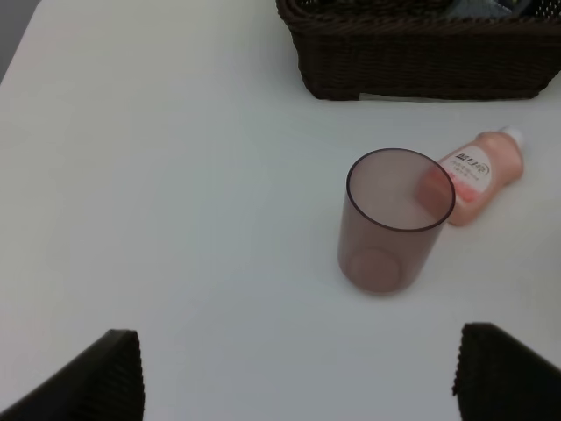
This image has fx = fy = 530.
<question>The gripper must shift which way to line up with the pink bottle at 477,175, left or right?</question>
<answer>My answer: right.</answer>
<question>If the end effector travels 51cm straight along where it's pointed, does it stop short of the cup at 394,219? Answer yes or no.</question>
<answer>No.</answer>
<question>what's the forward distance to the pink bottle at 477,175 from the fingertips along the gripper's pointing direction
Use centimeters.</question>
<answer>Something like 29.7cm.</answer>
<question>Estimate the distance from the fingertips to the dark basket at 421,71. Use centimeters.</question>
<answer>Something like 41.9cm.</answer>
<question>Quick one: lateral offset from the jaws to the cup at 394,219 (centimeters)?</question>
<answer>About 7.6cm right.</answer>
